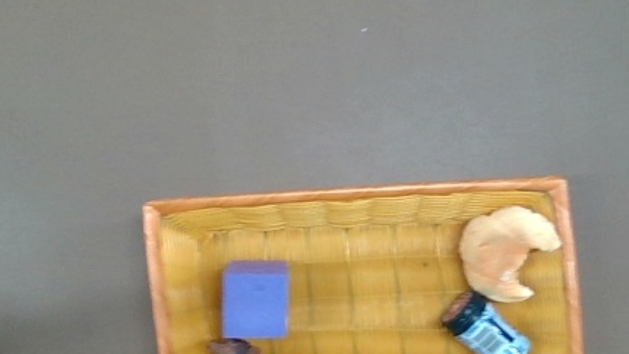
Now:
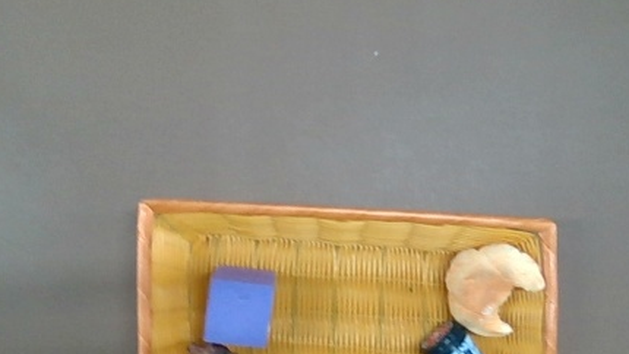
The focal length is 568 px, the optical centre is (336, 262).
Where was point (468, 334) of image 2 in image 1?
[489, 302]
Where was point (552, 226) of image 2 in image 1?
[561, 182]
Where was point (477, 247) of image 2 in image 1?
[488, 213]
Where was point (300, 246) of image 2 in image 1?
[309, 232]
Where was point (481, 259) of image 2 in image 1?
[494, 224]
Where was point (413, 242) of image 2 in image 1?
[422, 215]
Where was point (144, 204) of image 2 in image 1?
[148, 206]
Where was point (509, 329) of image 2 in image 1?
[530, 292]
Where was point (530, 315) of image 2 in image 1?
[549, 275]
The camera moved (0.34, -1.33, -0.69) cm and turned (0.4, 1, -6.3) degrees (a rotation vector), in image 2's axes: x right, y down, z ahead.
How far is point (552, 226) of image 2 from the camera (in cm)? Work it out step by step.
Same point in image 1: (561, 182)
Lens distortion: small
Corrected for the turn = (561, 182) rotated by (-0.4, -1, 6.3) degrees = (557, 211)
Shift in y = 211 − 226 = -15 px
Pixels from centre = 211 − 262 = -51 px
Depth = (focal length × move down − pixels from centre × move ahead) / shift = (568 × (-1.33) − (-51) × (-0.69)) / (-15) = (-755.44 − 35.19) / (-15) = -790.63 / (-15) = 52.7 cm
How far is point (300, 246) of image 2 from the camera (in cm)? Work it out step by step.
Same point in image 1: (309, 232)
Lens distortion: small
Corrected for the turn = (309, 232) rotated by (-0.4, -1, 6.3) degrees = (302, 233)
Shift in y = 233 − 246 = -13 px
Pixels from centre = 233 − 262 = -29 px
Depth = (focal length × move down − pixels from centre × move ahead) / shift = (568 × (-1.33) − (-29) × (-0.69)) / (-13) = (-755.44 − 20.01) / (-13) = -775.45 / (-13) = 59.7 cm
